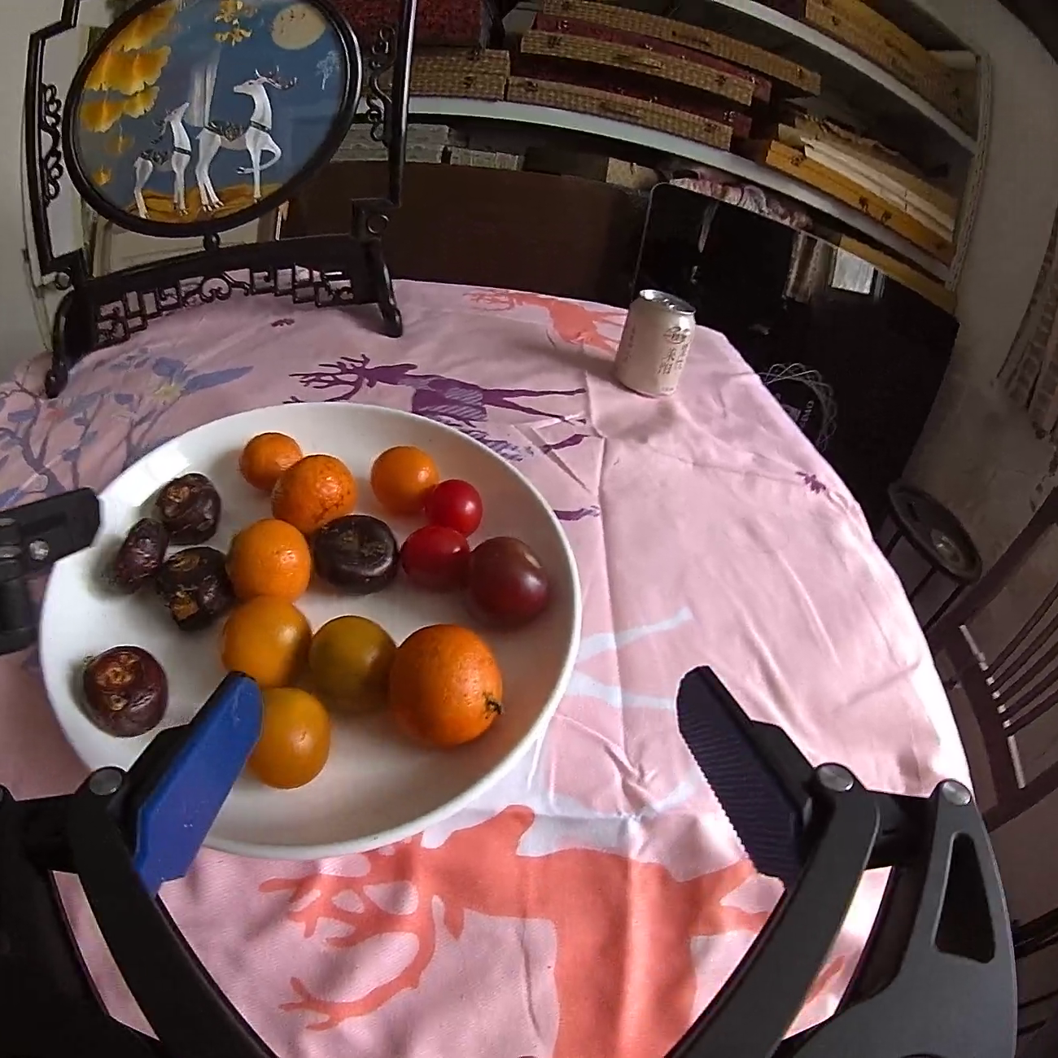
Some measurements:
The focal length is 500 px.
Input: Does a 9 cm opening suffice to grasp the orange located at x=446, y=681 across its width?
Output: yes
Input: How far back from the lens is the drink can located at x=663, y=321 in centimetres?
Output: 38.5 cm
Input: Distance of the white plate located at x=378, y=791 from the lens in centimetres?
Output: 16.3 cm
